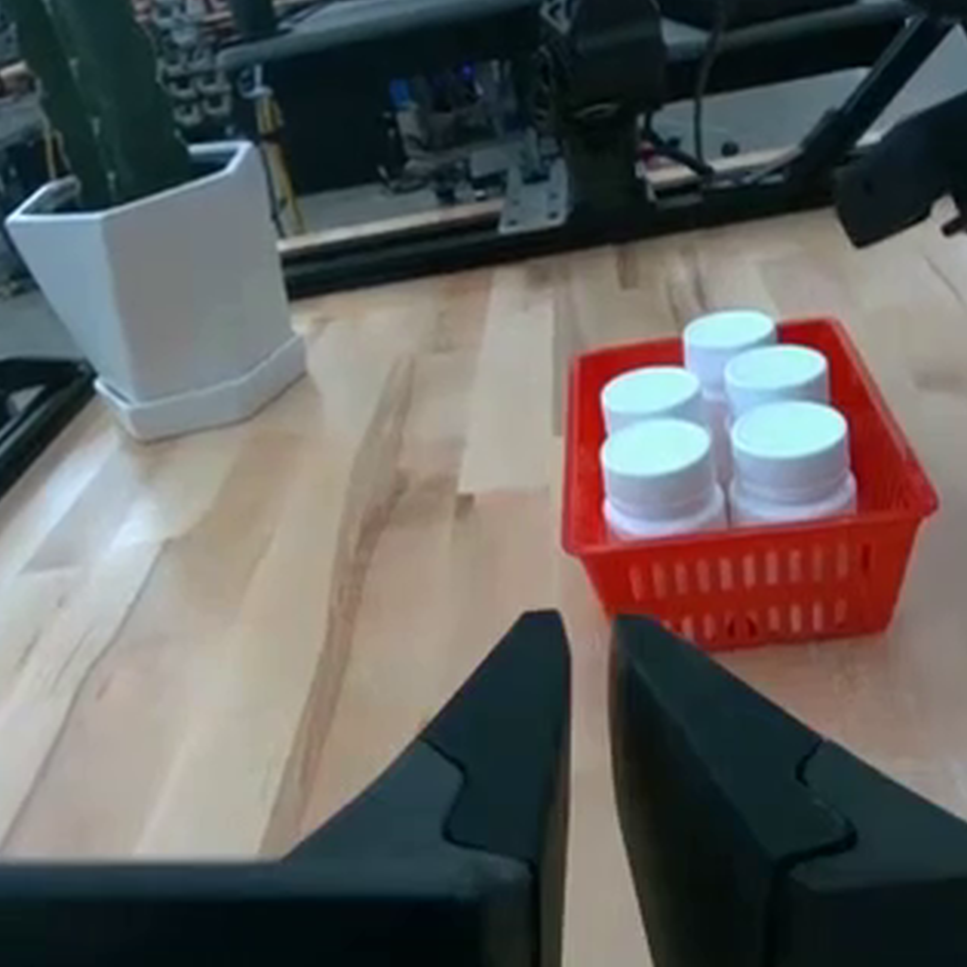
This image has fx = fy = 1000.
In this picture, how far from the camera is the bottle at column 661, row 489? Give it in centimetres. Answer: roughly 30.2 cm
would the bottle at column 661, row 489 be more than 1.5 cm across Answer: yes
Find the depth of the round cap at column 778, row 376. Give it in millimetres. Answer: roughly 324 mm
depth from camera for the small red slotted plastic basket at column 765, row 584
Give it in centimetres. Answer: roughly 30.6 cm
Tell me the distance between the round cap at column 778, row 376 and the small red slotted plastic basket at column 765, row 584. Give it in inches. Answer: roughly 2.7 in
